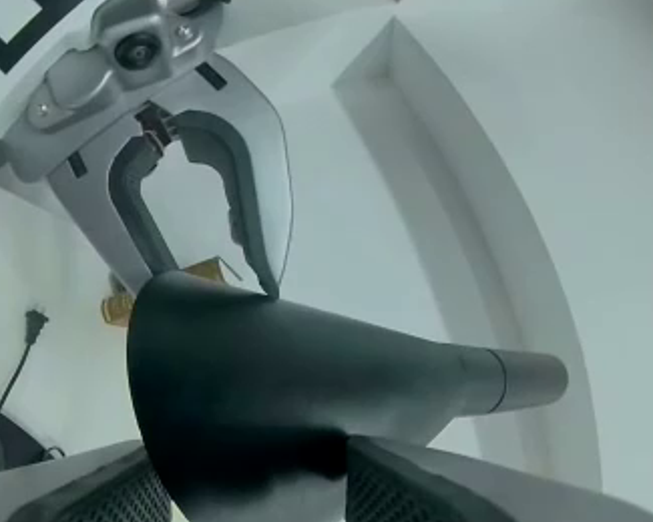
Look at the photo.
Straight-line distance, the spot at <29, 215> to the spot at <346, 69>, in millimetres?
720
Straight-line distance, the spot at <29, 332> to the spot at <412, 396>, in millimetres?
398
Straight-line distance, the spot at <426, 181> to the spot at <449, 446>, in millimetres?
529
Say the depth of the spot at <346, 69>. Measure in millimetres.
689
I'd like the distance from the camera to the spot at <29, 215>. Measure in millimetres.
304
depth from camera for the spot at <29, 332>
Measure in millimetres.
244
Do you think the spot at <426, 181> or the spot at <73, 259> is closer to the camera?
spot at <73, 259>
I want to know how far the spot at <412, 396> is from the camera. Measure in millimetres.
118
